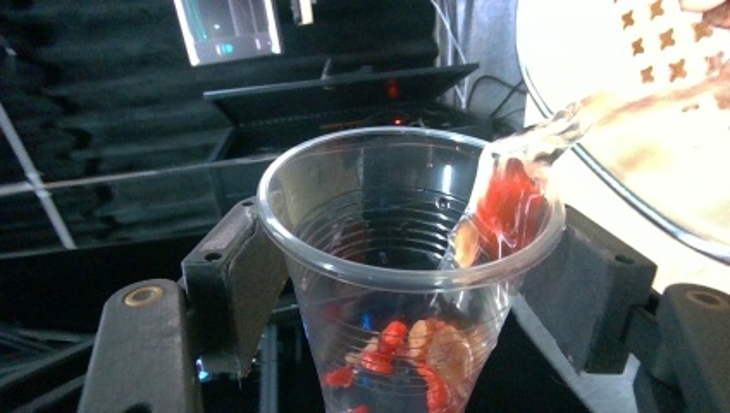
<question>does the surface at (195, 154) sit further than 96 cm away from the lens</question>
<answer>Yes.</answer>
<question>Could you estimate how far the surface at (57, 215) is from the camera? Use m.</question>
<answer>1.925</answer>
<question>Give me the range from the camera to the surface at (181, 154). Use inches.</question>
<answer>76.6</answer>
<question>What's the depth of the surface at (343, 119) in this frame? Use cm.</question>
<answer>190.0</answer>
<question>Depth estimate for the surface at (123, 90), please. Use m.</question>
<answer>1.790</answer>
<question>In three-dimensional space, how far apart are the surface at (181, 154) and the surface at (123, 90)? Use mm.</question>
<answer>388</answer>
